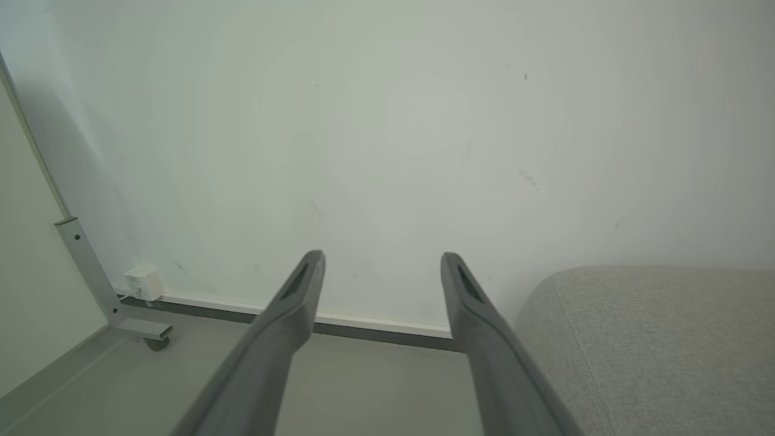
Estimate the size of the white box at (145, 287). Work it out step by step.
Real size ≈ 10.8 cm
Edge pixels: (137, 266), (150, 300)
Size in pixels = √((150 − 137)² + (300 − 266)²) = 36 px
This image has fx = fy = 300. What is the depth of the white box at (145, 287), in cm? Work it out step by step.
Distance from the camera = focal length × real size ÷ size in pixels = 300 × 10.8 ÷ 36 = 90.0 cm
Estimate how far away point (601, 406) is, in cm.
26.1
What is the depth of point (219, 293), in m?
0.841
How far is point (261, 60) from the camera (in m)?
0.539
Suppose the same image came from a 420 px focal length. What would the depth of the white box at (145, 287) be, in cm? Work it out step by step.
Distance from the camera = focal length × real size ÷ size in pixels = 420 × 10.8 ÷ 36 = 126.0 cm
